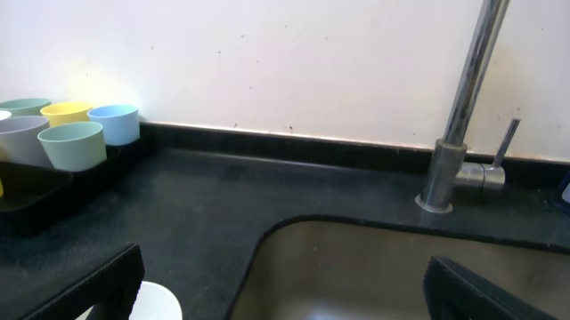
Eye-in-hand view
Operator: Hand placement for shoving the faucet toward the gripper: left or right side of it, from the camera's view?
Robot: Right
Operator: Suppose you stand behind the camera facing the same way. Which shoulder, right or left, is the faucet closer to?
Robot: Right
